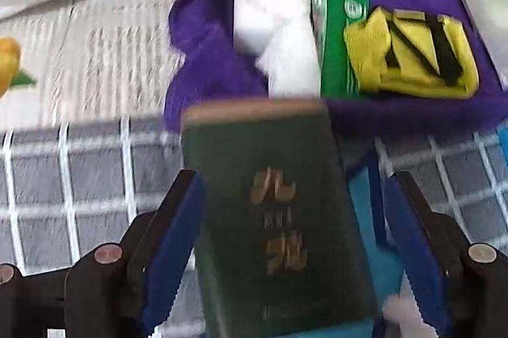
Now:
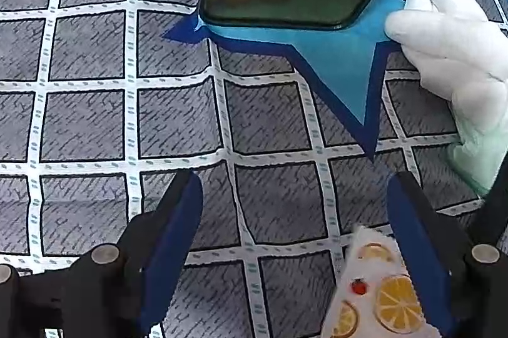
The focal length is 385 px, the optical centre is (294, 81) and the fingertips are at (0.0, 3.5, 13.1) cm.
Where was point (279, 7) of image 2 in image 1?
[282, 330]
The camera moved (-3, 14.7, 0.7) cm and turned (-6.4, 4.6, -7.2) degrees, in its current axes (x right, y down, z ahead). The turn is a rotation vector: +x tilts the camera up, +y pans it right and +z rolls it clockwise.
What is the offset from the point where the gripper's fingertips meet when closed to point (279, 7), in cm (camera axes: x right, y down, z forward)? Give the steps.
In image 1: (282, 330)
Lens distortion: too large to triangulate
Depth by eye ≈ 18.1 cm
Right of the camera = (x - centre x) × depth / focal length = (279 - 294) × 18.1 / 385 = -0.7 cm
Down from the camera = (y - centre y) × depth / focal length = (7 - 81) × 18.1 / 385 = -3.5 cm
From the fingertips = (right, down, depth) - fingertips = (-0.7, -3.5, 18.1) - (0.0, 3.5, 13.1) = (-0.7, -7.0, 5.0) cm
Would the fingertips close on that exact spot? no
